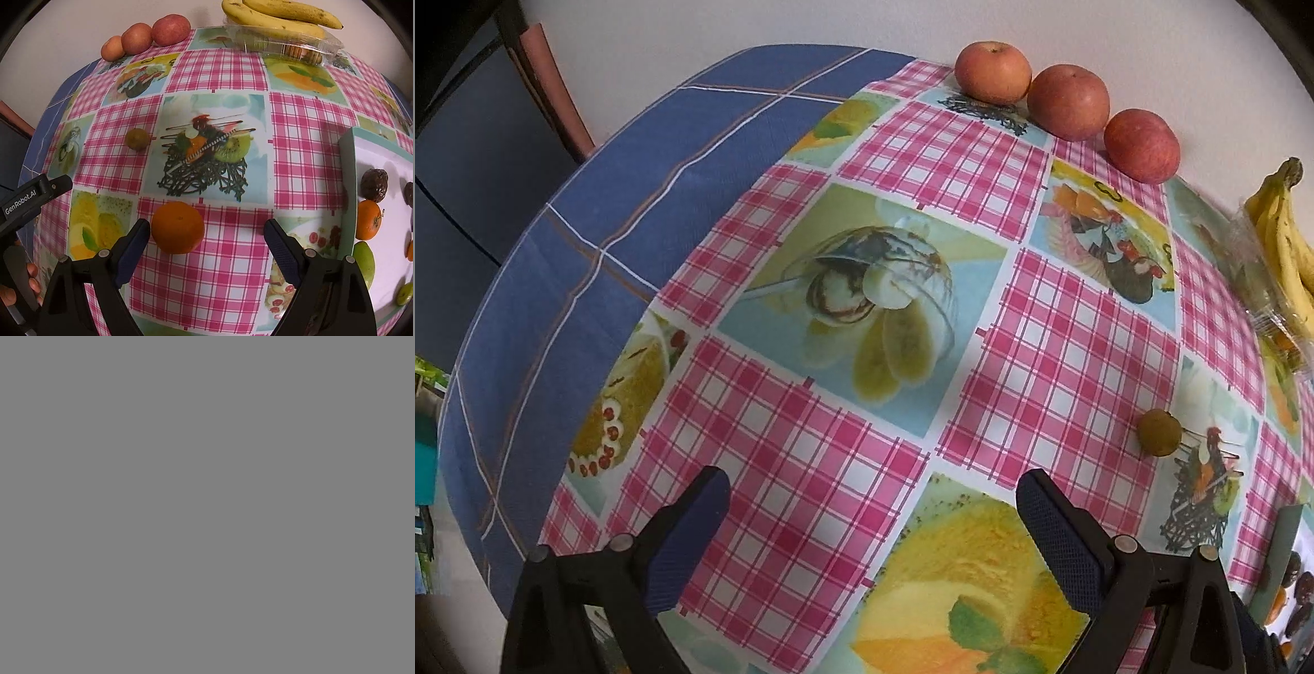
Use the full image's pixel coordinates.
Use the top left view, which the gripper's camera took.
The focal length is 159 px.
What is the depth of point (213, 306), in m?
0.104
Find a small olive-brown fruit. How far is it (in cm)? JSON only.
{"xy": [137, 139], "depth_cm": 14.8}
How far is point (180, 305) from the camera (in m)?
0.108
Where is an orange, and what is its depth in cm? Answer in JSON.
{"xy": [178, 227], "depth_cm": 9.9}
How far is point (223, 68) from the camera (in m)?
0.171
